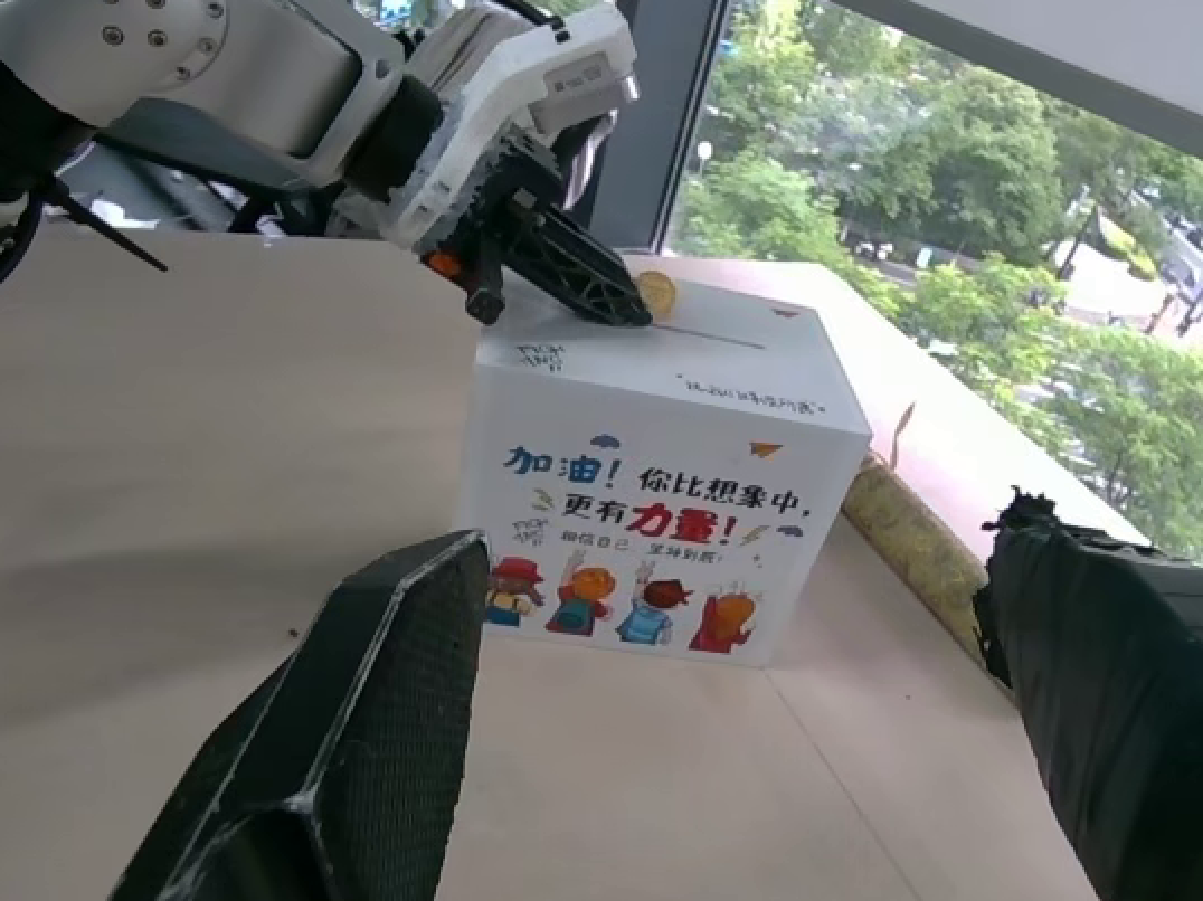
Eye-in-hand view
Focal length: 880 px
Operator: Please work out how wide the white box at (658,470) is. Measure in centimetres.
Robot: 16.6 cm
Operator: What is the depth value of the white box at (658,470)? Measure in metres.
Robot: 0.380 m
